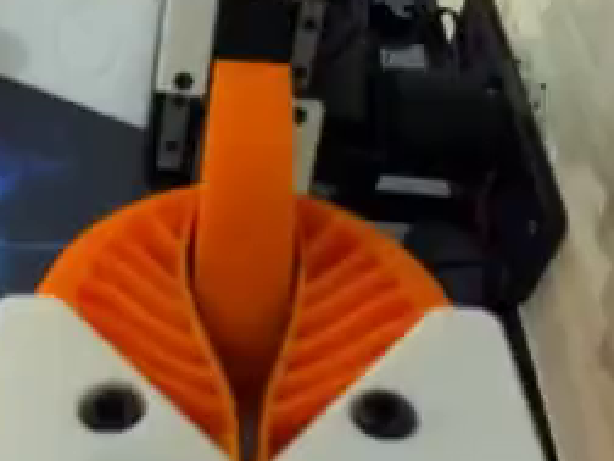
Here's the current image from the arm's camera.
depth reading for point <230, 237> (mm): 154
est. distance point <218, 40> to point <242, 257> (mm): 184
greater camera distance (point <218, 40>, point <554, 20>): point <554, 20>
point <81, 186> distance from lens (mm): 2793
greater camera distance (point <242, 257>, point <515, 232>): point <515, 232>
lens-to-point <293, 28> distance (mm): 340
